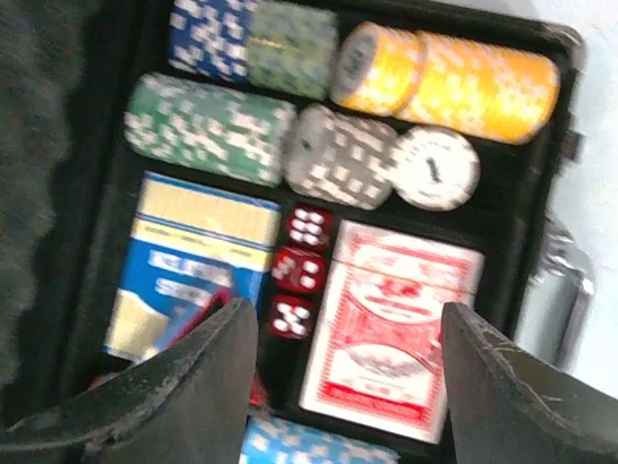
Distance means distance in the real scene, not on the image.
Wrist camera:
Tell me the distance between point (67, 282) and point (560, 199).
The distance is about 9.4 in.
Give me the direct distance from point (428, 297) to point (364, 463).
About 3.1 in.
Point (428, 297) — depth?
It's 9.9 in away.
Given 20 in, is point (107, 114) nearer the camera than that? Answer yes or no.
Yes.
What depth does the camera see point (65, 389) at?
Maybe 10.7 in.
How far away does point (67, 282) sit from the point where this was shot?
Roughly 10.7 in from the viewpoint.
